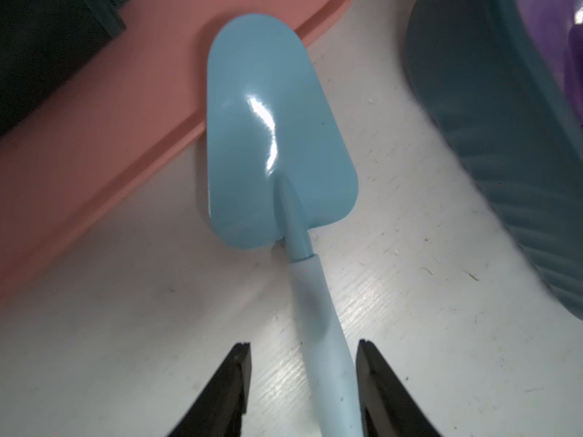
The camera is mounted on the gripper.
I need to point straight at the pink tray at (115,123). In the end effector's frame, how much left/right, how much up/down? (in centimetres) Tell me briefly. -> Move 8.4cm to the left and 7.2cm up.
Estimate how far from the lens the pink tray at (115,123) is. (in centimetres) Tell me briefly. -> Estimated at 10.9cm.
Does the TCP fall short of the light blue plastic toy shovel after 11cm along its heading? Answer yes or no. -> no
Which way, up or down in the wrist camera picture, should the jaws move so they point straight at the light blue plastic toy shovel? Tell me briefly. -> Up.
